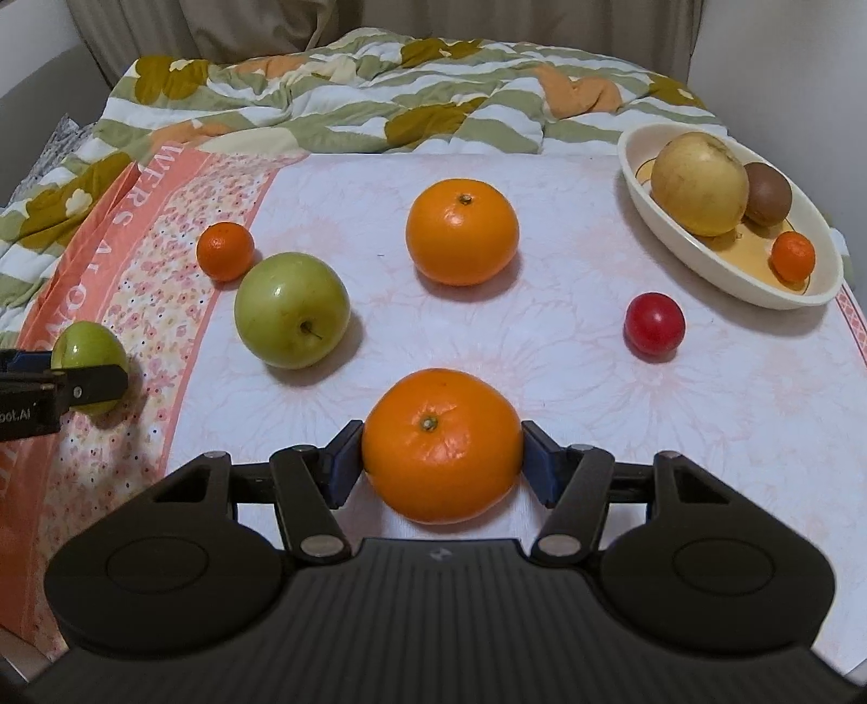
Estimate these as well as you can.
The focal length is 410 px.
In the real scene, the bowl at x=639, y=145 and the large orange at x=440, y=441 are separated by 28 centimetres, point to point.
Of the large orange at x=440, y=441 and the striped quilt at x=374, y=91, the more distant from the viewpoint is the striped quilt.
The width of the large orange at x=440, y=441 is 5 centimetres.
The camera's distance to the bowl at x=639, y=145 comes out to 26 centimetres.
